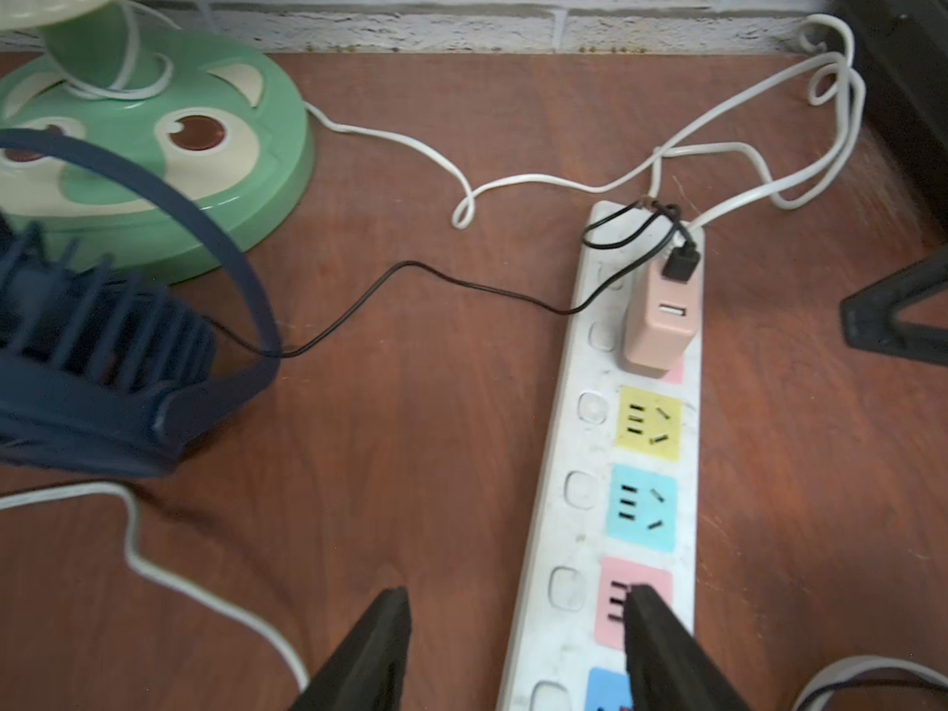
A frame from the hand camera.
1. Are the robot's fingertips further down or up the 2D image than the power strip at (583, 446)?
Down
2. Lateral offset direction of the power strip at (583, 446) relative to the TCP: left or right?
Right
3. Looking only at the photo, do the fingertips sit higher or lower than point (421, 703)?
Higher
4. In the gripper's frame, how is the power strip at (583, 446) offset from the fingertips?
Right: 31 millimetres, down: 43 millimetres, forward: 106 millimetres
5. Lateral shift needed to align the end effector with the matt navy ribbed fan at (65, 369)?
Left: 152 millimetres
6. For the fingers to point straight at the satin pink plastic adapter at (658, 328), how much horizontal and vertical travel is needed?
Right: 63 millimetres, up: 13 millimetres
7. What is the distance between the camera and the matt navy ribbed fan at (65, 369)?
138 millimetres
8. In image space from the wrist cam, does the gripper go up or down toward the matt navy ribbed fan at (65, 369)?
Up
